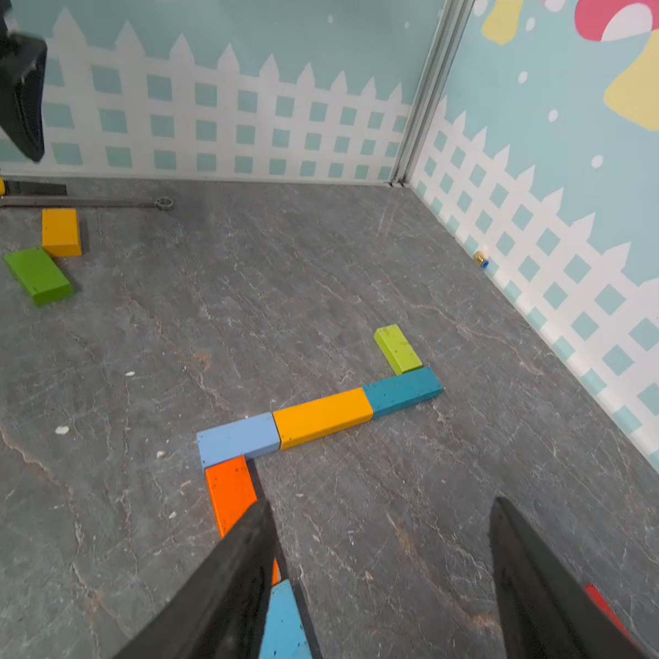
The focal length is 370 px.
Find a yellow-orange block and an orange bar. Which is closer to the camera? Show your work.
Yellow-orange block: at (306, 422), depth ≈ 32.9 cm
Orange bar: at (233, 492), depth ≈ 27.6 cm
Depths: 27.6 < 32.9
Closer: orange bar
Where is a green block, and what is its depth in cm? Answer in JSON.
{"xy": [31, 264], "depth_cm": 34.9}
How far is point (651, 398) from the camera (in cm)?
47.6
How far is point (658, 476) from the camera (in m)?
0.435
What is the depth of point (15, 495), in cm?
24.8
